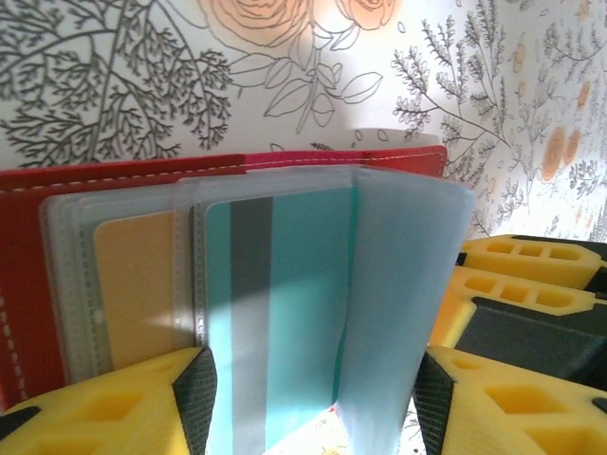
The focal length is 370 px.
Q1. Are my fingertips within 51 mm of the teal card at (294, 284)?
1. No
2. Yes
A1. 2

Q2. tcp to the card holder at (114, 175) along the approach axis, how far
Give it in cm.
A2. 0.6 cm

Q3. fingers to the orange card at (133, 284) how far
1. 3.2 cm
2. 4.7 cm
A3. 2

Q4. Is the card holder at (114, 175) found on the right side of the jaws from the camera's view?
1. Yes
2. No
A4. 2

